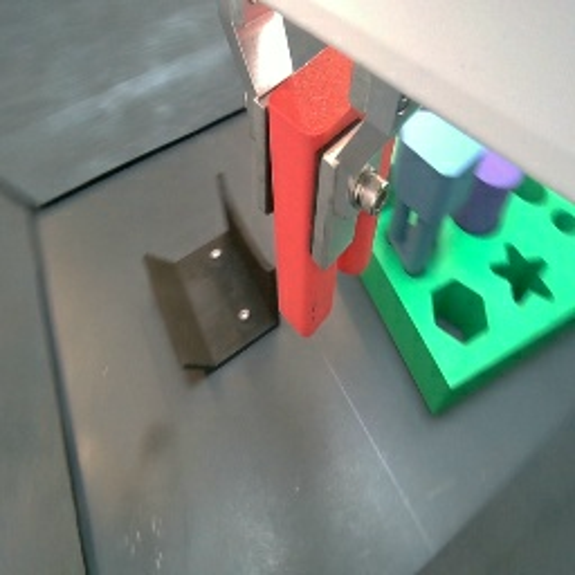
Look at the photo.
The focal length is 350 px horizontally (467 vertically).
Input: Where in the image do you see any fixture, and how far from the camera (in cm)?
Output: (218, 302), 39.2 centimetres
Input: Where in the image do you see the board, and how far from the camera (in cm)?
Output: (484, 315), 32.5 centimetres
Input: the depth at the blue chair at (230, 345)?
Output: I can't answer that: there isn't a blue chair in the photo.
